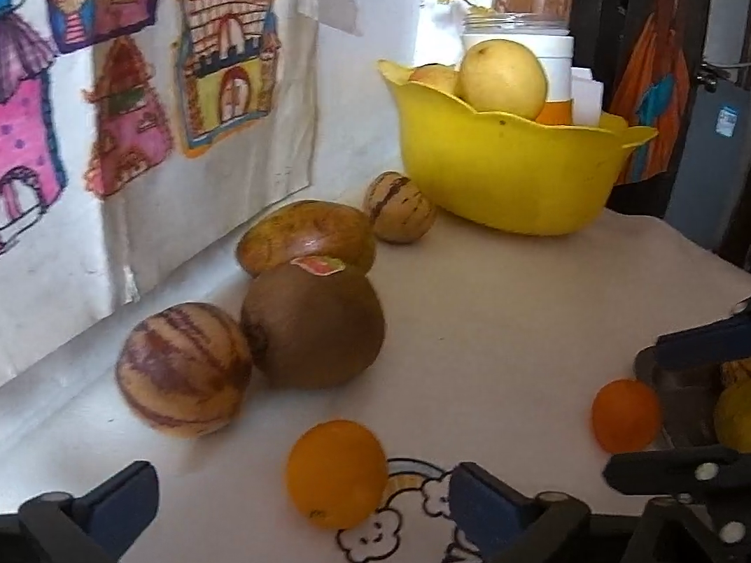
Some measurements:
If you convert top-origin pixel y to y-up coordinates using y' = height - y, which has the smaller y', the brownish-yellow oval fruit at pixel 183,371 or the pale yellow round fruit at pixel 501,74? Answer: The brownish-yellow oval fruit
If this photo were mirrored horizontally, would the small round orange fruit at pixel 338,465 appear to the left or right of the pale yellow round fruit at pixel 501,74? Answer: Right
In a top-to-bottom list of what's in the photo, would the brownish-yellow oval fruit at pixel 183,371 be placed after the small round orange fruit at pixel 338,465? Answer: No
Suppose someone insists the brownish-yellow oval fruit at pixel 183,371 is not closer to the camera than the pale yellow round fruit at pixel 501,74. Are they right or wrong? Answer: Wrong
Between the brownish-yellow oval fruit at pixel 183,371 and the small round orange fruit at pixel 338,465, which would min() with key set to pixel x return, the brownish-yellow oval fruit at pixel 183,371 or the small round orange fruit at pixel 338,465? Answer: The brownish-yellow oval fruit
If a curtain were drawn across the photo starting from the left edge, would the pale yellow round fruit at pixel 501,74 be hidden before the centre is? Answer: No
